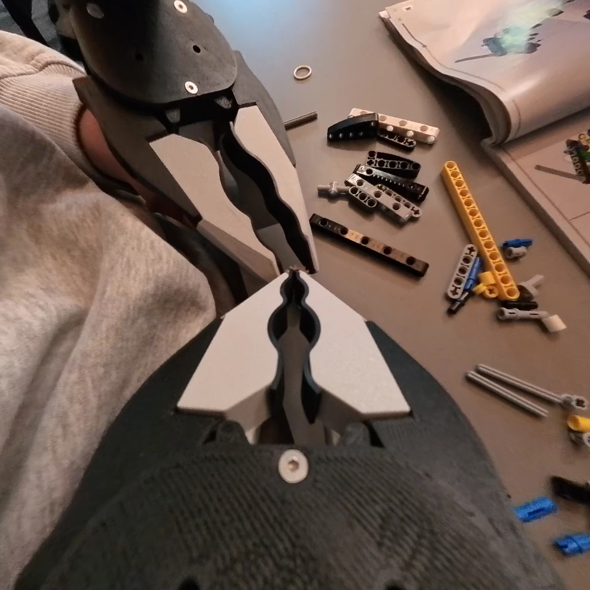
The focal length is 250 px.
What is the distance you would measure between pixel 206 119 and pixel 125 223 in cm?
7.7

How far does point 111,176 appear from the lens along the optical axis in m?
0.168

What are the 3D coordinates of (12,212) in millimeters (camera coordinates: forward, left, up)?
(119, 135, 39)

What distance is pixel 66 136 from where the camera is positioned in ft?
0.491

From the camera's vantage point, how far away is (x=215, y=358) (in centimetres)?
7.9

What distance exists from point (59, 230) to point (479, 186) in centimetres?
25.9

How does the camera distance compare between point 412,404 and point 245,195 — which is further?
point 245,195

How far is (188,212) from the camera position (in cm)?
12.1

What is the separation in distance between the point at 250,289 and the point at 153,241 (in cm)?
7.5

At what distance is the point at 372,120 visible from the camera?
18.6 cm

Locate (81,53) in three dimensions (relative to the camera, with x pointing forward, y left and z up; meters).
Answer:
(0.106, 0.091, 0.103)

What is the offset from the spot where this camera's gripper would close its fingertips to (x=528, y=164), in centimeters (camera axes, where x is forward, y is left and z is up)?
(1.8, -16.1, 7.6)

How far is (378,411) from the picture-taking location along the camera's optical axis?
0.210ft

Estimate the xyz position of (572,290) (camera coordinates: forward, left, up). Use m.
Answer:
(0.149, -0.167, 0.002)

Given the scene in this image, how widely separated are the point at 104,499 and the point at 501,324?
0.631 feet

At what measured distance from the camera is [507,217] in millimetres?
167

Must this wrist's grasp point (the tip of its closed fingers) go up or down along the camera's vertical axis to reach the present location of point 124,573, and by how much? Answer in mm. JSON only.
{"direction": "down", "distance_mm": 57}

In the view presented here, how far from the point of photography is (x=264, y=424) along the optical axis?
156 millimetres

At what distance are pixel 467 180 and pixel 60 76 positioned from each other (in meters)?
0.286

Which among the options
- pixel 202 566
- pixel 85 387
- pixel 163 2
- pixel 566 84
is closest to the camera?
pixel 202 566

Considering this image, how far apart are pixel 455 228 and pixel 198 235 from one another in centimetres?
19.1

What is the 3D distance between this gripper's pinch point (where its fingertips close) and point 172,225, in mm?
114

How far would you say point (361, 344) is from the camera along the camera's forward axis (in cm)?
8.4

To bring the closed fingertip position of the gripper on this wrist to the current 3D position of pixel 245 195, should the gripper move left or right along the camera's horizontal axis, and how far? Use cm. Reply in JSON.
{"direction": "left", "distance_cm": 3.4}

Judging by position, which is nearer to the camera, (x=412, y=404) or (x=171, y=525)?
(x=171, y=525)

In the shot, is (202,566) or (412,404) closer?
(202,566)

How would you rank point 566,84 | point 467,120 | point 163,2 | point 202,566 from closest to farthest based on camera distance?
point 202,566 < point 163,2 < point 566,84 < point 467,120
